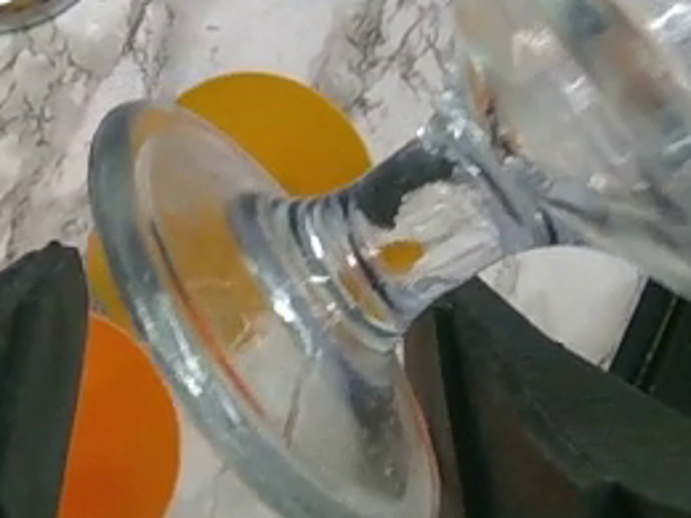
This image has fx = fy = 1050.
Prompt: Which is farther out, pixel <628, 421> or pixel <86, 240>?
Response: Pixel <86, 240>

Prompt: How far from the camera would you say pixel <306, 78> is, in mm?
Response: Approx. 531 mm

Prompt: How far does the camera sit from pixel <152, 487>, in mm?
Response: Approx. 326 mm

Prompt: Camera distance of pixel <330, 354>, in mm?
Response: Approx. 103 mm

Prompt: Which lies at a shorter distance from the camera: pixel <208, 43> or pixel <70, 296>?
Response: Pixel <70, 296>

